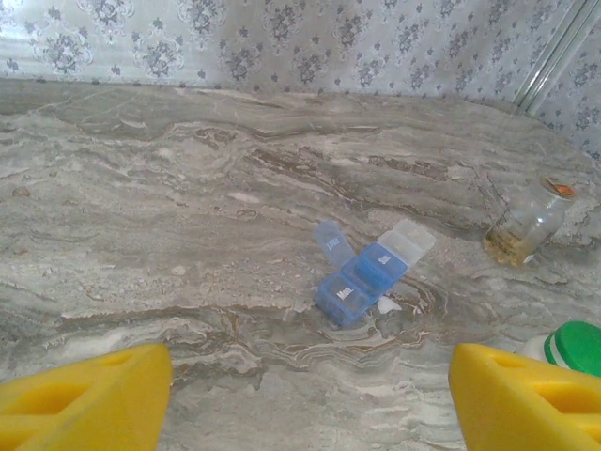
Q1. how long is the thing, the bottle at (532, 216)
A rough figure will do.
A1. 97 millimeters

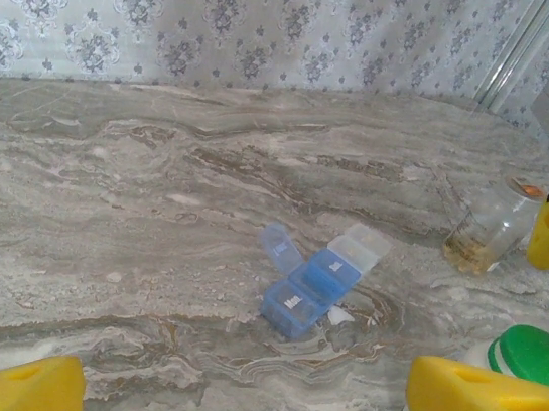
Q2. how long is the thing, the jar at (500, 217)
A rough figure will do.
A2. 97 millimeters

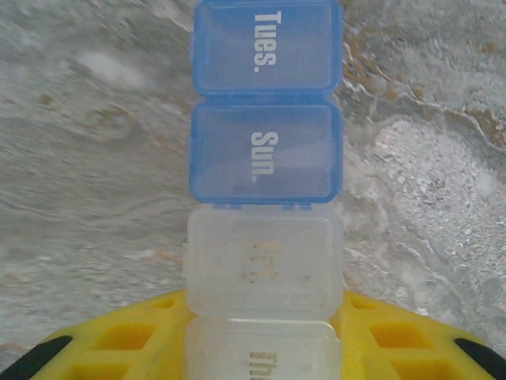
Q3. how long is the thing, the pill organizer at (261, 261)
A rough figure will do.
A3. 39 millimeters

